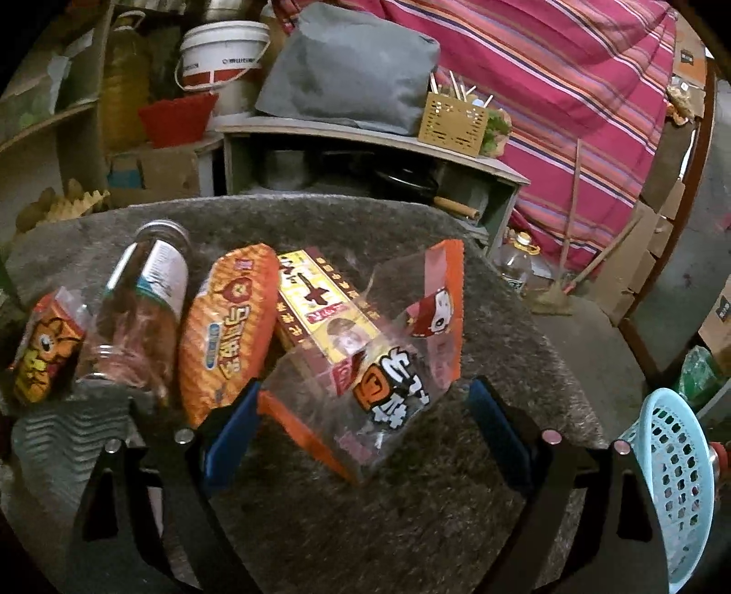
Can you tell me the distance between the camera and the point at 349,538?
92mm

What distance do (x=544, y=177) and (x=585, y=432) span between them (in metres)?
1.173

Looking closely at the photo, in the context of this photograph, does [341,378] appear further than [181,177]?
No

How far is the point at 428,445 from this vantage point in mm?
133

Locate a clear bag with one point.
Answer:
(366,389)

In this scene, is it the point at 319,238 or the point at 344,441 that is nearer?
the point at 344,441

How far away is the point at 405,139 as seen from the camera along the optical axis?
1.920 feet

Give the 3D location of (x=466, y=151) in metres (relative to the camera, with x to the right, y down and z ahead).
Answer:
(0.239, -0.354, 0.576)

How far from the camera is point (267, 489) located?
0.341ft

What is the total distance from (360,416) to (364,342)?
50 millimetres

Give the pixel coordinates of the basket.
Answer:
(676,480)

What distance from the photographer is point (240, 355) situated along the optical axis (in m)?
0.135

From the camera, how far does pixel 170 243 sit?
15.9 cm

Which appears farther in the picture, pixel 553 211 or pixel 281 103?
pixel 553 211

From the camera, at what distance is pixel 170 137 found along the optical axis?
0.482 meters

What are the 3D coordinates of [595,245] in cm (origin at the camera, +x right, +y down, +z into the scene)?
(120.1, -28.6, 109.0)

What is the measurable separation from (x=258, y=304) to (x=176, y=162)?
0.550 meters

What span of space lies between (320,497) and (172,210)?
0.322 m

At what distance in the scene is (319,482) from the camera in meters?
0.112
